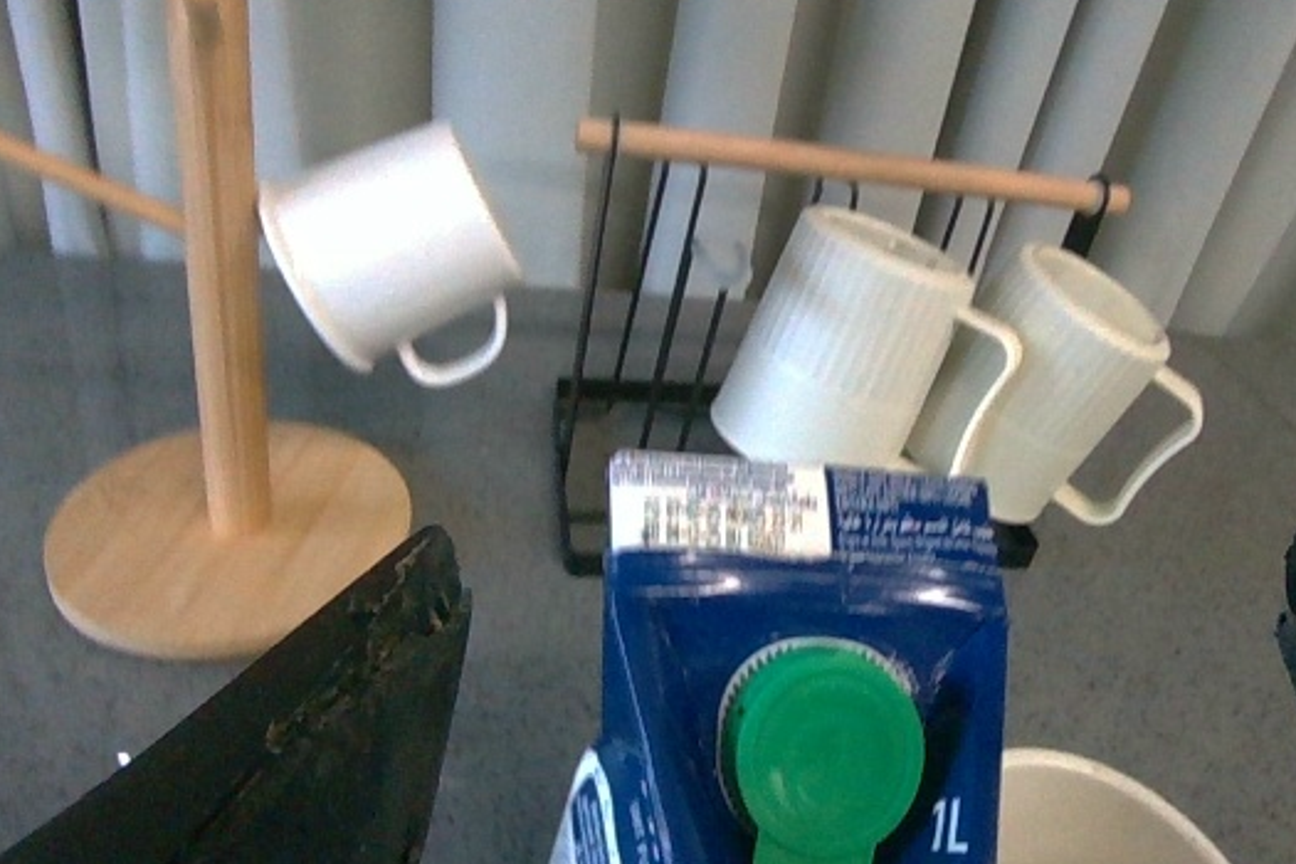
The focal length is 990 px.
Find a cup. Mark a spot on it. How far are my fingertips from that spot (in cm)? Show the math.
Where the fingertips would meet: pixel (855, 540), depth ≈ 10.2 cm
Cup: pixel (386, 243), depth ≈ 32.1 cm
Forward = object depth - fingertip depth = 32.1 - 10.2 = 21.9 cm
Right of the fingertips ≈ -13.4 cm
Down from the fingertips ≈ -5.1 cm
Straight-line distance = √(forward² + right² + down²) = √(21.9² + (-13.4)² + (-5.1)²) = 26.2 cm
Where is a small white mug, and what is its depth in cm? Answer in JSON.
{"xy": [862, 304], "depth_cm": 36.5}
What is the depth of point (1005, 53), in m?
0.58
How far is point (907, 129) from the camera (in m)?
0.60
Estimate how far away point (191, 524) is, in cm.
37.4
